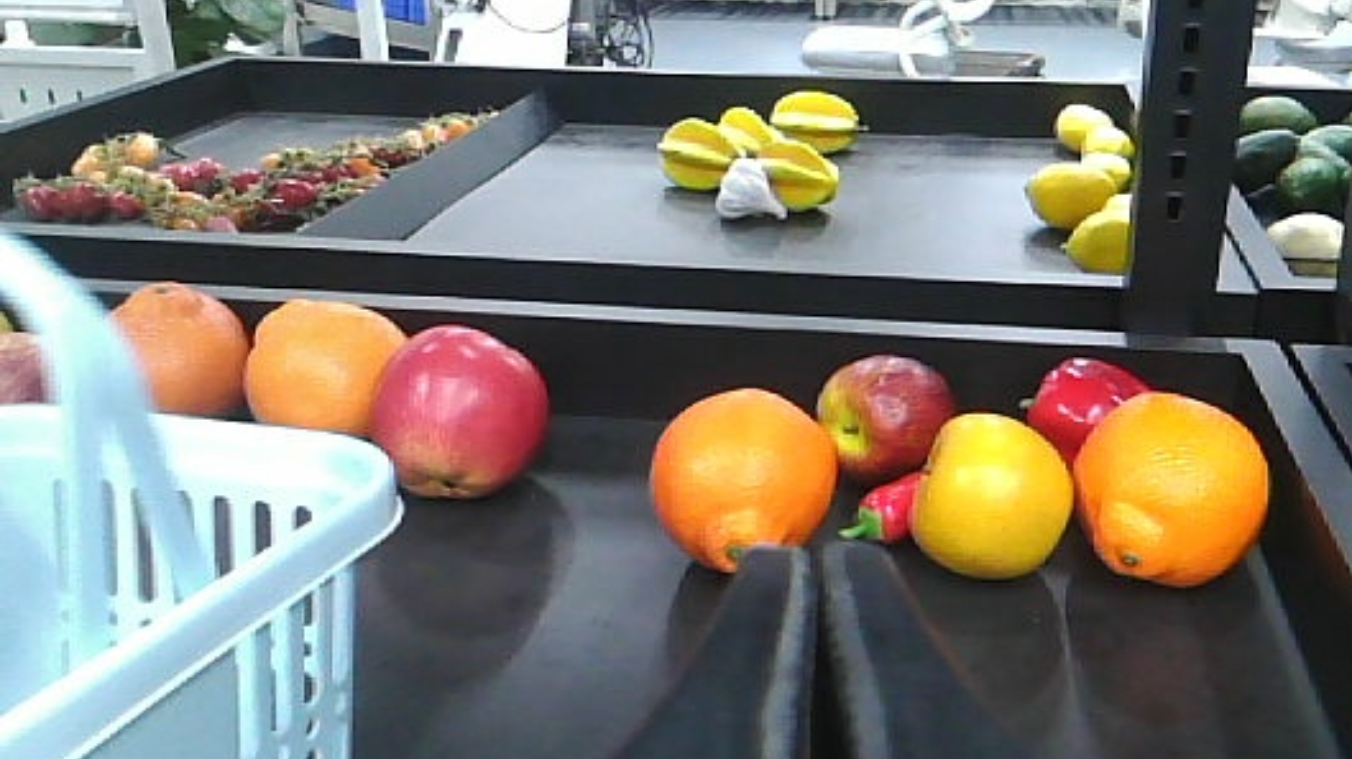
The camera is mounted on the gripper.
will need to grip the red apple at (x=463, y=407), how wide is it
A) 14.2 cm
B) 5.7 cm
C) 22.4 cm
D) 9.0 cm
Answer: D) 9.0 cm
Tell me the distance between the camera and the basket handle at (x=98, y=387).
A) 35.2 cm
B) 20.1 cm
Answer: A) 35.2 cm
